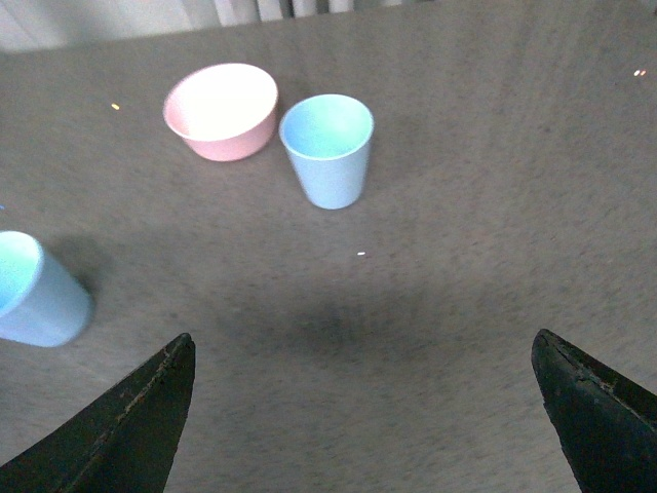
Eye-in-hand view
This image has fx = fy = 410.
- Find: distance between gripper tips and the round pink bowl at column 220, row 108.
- Something like 44 centimetres.
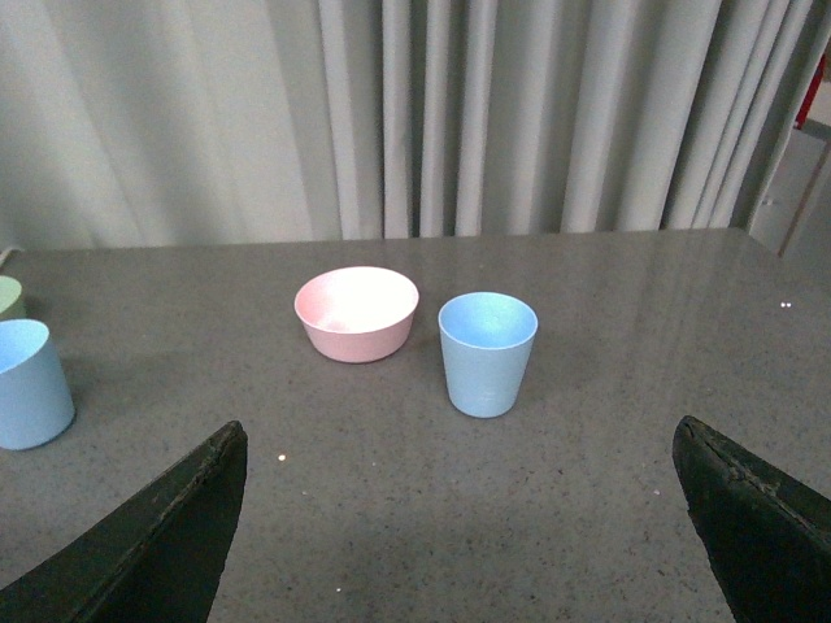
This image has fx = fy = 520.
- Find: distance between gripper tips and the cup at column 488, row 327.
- Something like 35 centimetres.
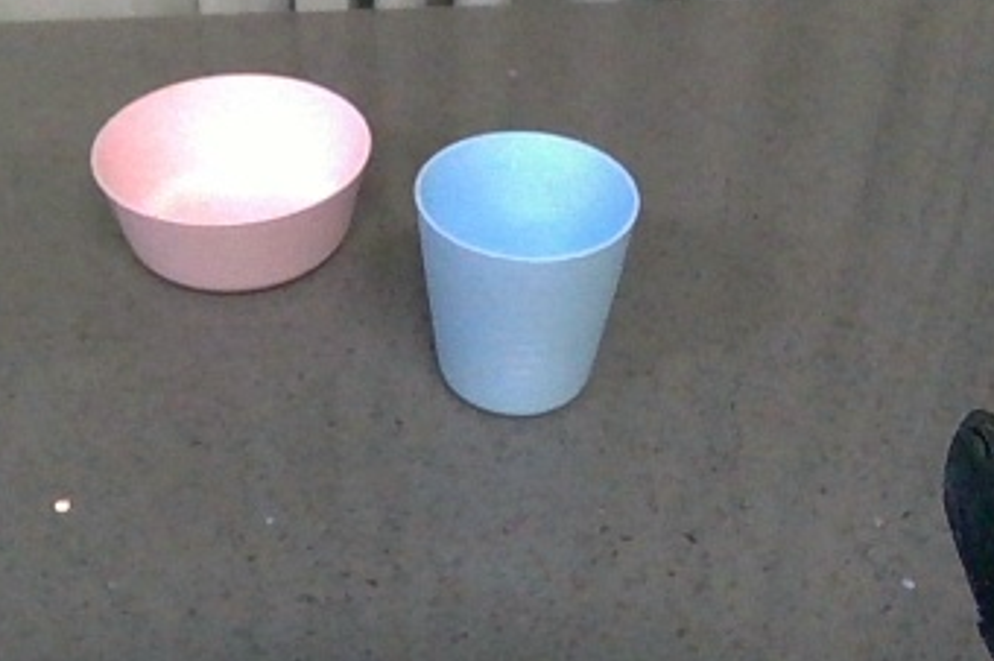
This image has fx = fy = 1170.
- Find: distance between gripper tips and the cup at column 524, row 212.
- Something like 35 centimetres.
